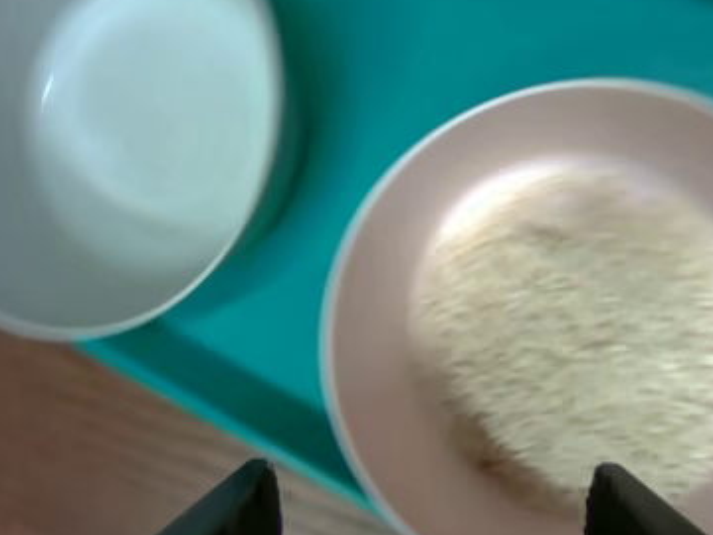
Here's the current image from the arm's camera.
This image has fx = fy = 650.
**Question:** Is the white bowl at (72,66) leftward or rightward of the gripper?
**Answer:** Going by the photo, left.

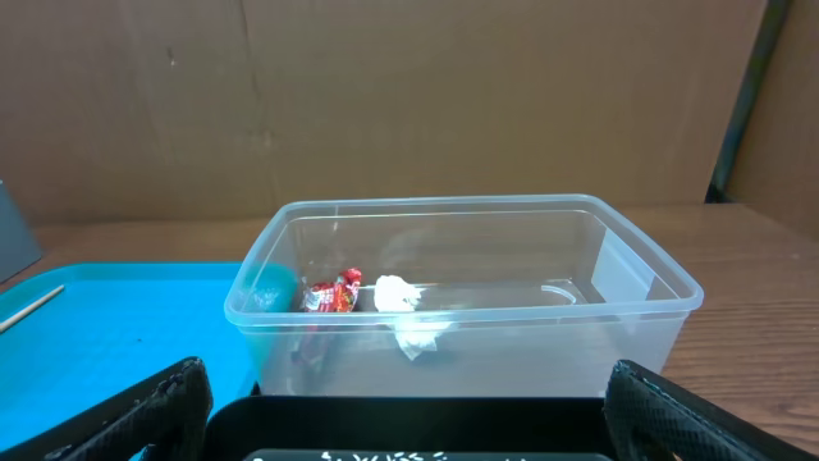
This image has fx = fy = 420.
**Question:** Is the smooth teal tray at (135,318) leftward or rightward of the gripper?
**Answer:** Going by the photo, left.

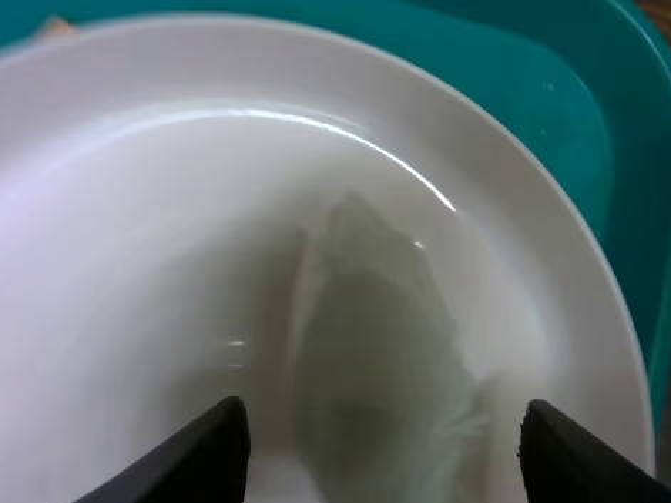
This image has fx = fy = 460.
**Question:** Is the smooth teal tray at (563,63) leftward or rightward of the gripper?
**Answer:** Going by the photo, right.

